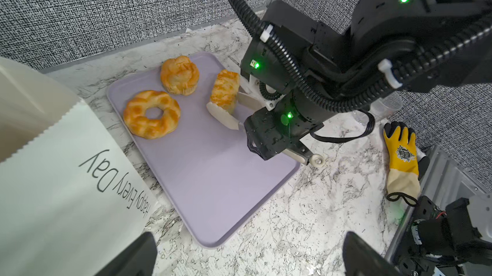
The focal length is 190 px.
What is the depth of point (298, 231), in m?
0.373
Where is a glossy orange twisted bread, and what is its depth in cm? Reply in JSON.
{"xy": [147, 128], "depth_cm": 36.9}
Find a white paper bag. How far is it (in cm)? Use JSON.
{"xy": [56, 209], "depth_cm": 12.6}
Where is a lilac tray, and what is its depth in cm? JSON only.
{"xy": [218, 182], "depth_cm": 37.6}
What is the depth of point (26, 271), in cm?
12.0
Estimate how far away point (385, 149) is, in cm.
53.1
